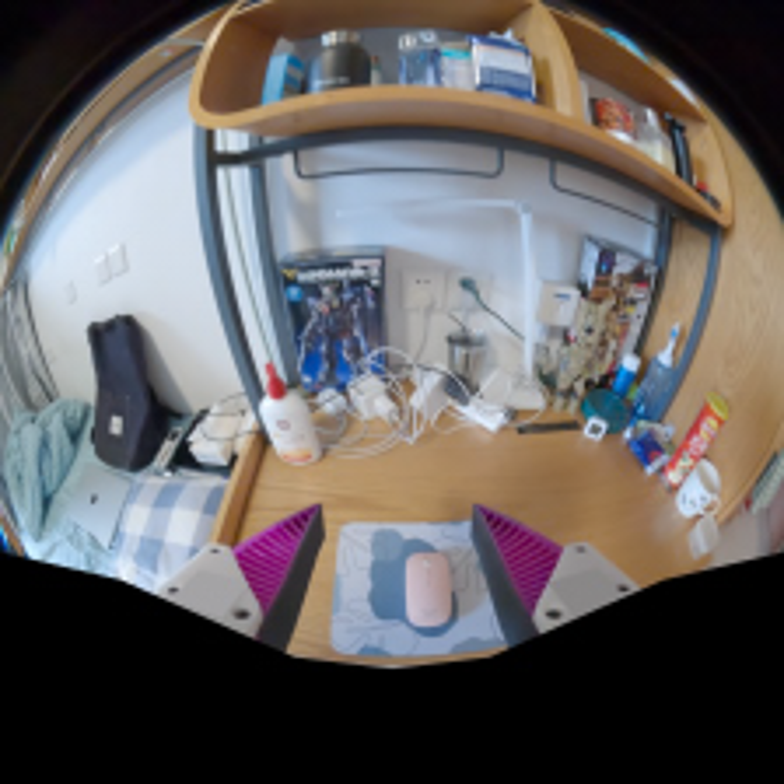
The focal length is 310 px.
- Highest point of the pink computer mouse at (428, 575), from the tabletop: 4 cm
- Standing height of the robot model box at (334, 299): 31 cm
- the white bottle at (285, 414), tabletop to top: 17 cm
